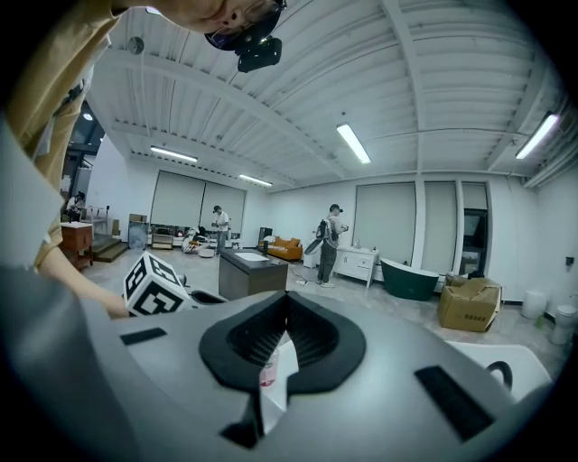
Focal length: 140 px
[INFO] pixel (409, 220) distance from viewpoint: 2.537 m
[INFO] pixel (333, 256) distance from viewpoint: 2.521 m
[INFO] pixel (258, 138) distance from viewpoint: 2.409 m
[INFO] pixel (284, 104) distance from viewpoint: 1.529 m
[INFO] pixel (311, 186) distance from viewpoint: 4.430 m
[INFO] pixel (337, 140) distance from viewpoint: 2.188 m
